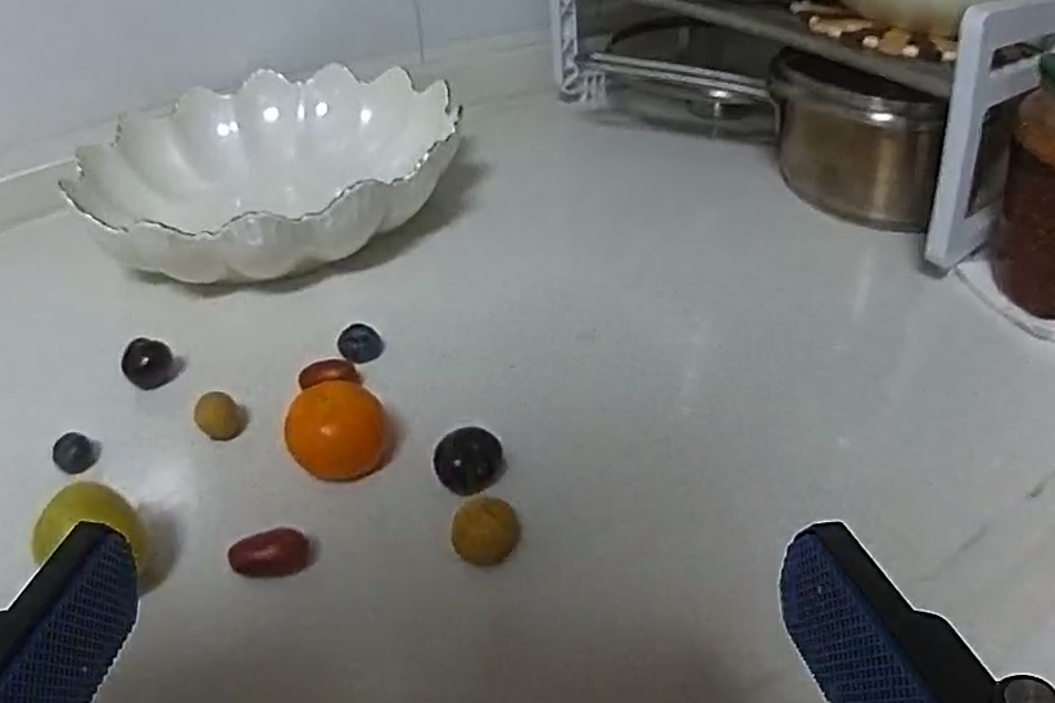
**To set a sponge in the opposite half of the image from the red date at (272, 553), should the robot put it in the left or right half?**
right

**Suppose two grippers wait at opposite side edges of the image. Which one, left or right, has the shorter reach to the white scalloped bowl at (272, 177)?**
left

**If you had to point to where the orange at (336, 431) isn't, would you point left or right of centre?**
right

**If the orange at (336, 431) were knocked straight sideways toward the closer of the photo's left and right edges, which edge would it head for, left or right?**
left

